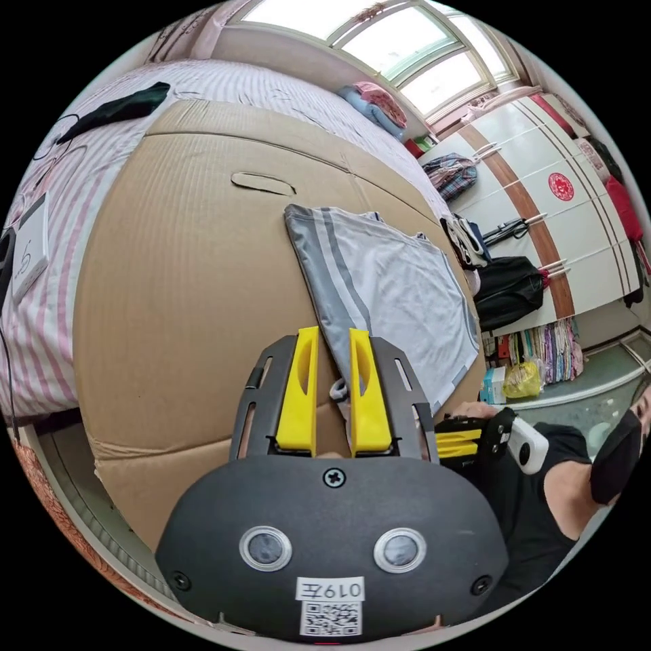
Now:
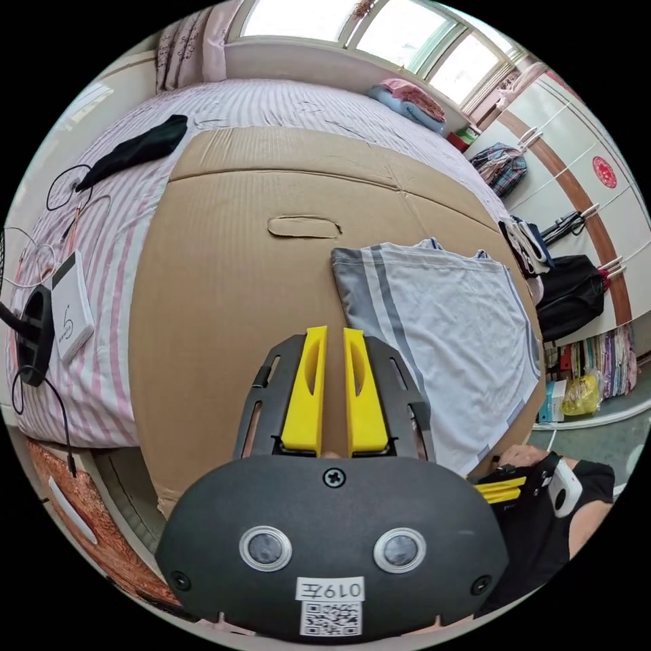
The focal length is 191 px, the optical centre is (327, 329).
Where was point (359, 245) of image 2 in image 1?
[311, 205]
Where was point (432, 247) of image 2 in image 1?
[375, 219]
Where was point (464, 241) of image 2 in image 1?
[405, 224]
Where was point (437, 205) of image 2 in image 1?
[383, 192]
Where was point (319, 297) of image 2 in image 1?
[272, 239]
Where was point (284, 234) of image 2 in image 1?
[245, 185]
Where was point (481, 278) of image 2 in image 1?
[419, 253]
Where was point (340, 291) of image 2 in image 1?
[292, 237]
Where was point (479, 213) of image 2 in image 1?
[422, 207]
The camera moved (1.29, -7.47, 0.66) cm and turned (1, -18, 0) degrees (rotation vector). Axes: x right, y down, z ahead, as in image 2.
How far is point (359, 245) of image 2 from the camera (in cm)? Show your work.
Match in image 1: (311, 205)
Lens distortion: too large to triangulate
Estimated depth ≈ 28.1 cm
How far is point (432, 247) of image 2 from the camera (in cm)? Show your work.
Match in image 1: (375, 219)
Lens distortion: too large to triangulate
Estimated depth ≈ 31.6 cm
